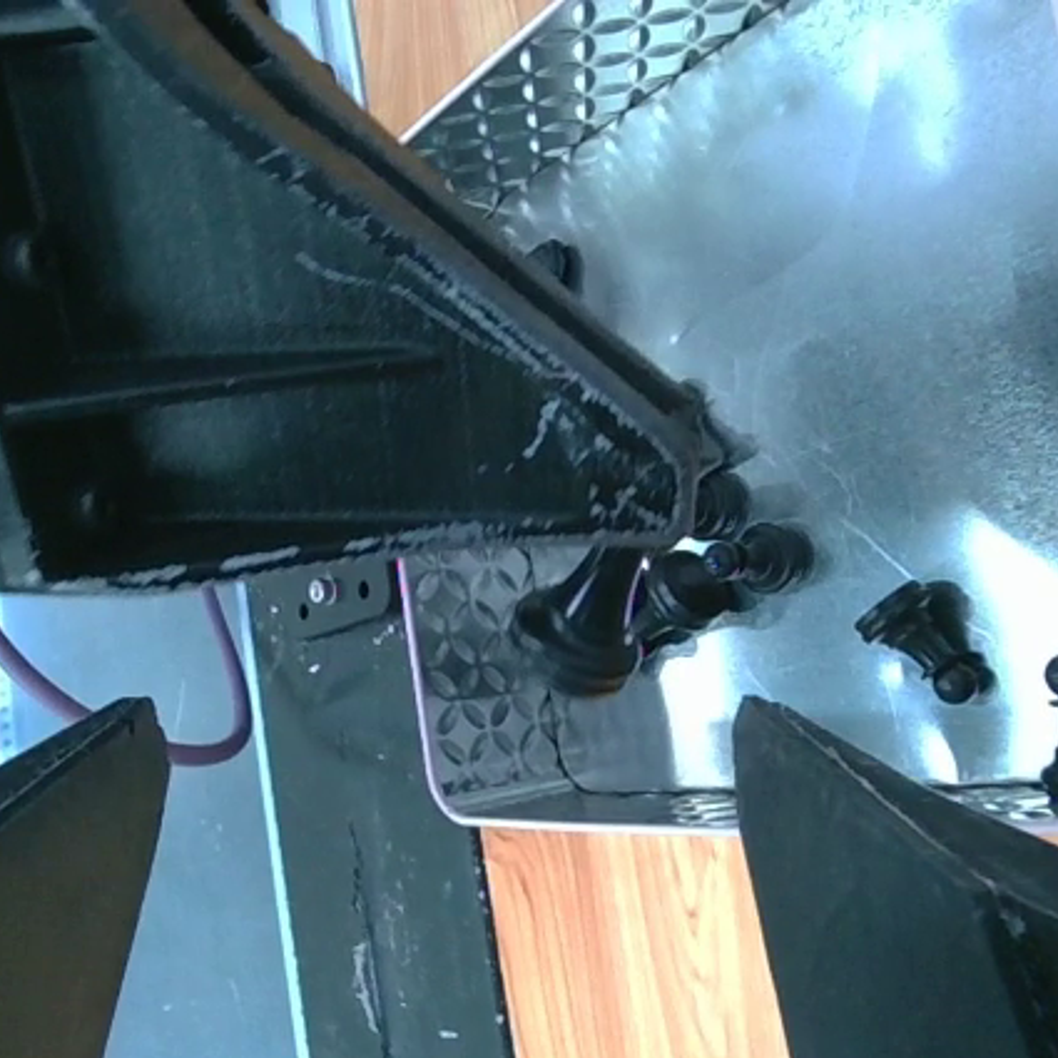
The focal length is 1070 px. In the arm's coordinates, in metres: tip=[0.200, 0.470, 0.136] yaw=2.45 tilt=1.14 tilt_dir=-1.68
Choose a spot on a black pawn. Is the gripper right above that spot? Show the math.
Black pawn: at (904, 628)
Where the gripper would land: (863, 667)
Gap right in the picture ≈ 0.011 m
Gap up in the picture ≈ 0.008 m
Picture right, in the arm's axes = (cos(yaw), sin(yaw)) = (cos(2.45), sin(2.45)) = (-0.770, 0.638)
Picture up, in the arm's axes = (-sin(yaw), cos(yaw)) = (-0.638, -0.770)
Move = gap right · picture right + gap up · picture up = 0.011 · (-0.770, 0.638) + 0.008 · (-0.638, -0.770) = (-0.014, 0.001) m
New position = tip + move = (0.200, 0.470) + (-0.014, 0.001) = (0.186, 0.471) m
Distance to move = √((-0.014)² + 0.001²) = 0.014 m
Lined up (within 0.02 m)? 0.014 < 0.02, so yes
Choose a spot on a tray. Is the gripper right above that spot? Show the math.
Tray: at (875, 192)
Where the gripper would land: (863, 667)
Gap right in the picture ≈ 0.005 m
Gap up in the picture ≈ 0.098 m
Picture right, in the arm's axes = (cos(yaw), sin(yaw)) = (cos(2.45), sin(2.45)) = (-0.770, 0.638)
Picture up, in the arm's axes = (-sin(yaw), cos(yaw)) = (-0.638, -0.770)
Move = gap right · picture right + gap up · picture up = 0.005 · (-0.770, 0.638) + 0.098 · (-0.638, -0.770) = (-0.066, -0.072) m
New position = tip + move = (0.200, 0.470) + (-0.066, -0.072) = (0.134, 0.398) m
Distance to move = √((-0.066)² + (-0.072)²) = 0.098 m
Lined up (within 0.02 m)? 0.098 ≥ 0.02, so no
